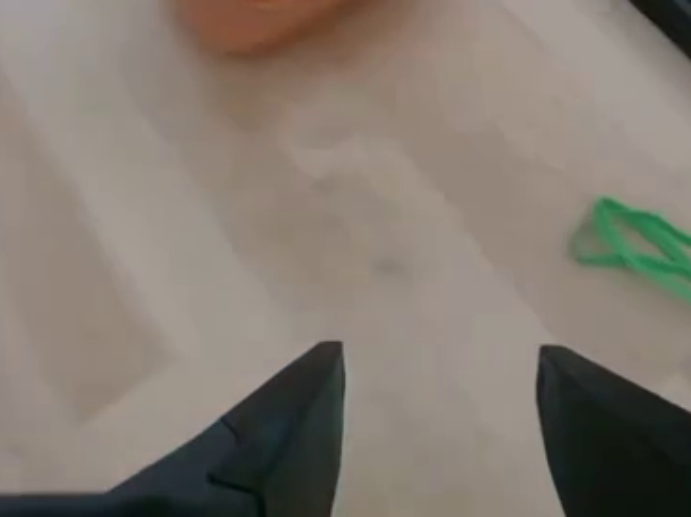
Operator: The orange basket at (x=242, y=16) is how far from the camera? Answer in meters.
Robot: 0.281
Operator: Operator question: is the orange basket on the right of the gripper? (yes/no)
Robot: no
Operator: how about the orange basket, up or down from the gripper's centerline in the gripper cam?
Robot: up
